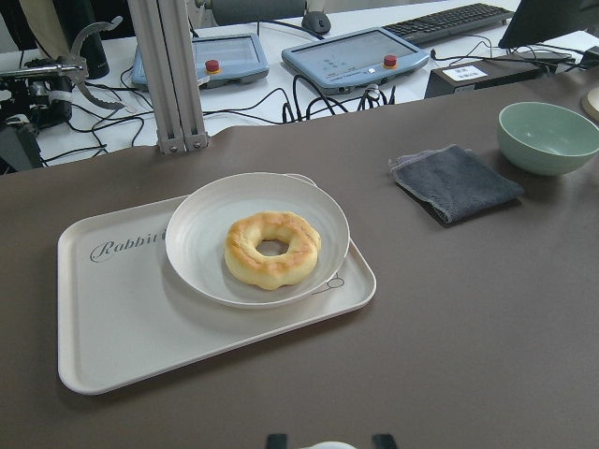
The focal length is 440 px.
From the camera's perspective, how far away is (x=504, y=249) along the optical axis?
1.646 feet

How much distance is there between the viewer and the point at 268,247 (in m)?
0.483

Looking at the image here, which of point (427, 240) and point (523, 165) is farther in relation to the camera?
point (523, 165)

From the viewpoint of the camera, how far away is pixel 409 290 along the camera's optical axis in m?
0.456

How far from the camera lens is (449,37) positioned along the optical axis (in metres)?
1.178

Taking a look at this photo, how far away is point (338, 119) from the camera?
2.271ft

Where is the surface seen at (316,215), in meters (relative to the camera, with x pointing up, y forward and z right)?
(0.014, 0.519, 0.020)

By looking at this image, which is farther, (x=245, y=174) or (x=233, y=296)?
(x=245, y=174)

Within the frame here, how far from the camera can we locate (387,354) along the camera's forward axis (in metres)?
0.404

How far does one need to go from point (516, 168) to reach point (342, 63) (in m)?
0.532

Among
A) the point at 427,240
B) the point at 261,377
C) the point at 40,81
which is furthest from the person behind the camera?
the point at 40,81

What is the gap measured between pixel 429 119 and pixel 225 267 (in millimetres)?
427

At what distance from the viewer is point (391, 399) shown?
374 mm

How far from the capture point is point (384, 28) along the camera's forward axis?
1171 mm

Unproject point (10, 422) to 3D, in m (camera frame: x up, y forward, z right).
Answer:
(-0.160, 0.354, -0.237)

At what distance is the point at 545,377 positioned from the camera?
0.391 meters

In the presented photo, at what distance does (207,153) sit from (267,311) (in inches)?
11.09

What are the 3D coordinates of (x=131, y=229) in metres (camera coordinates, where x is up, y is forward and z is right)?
(-0.003, 0.509, -0.197)

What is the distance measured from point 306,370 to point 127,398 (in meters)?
0.155

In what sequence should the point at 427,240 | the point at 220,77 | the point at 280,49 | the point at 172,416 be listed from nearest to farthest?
the point at 172,416 → the point at 427,240 → the point at 220,77 → the point at 280,49

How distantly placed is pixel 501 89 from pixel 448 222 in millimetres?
391

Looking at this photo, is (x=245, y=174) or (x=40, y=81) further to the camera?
(x=40, y=81)

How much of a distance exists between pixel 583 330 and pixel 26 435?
0.509m
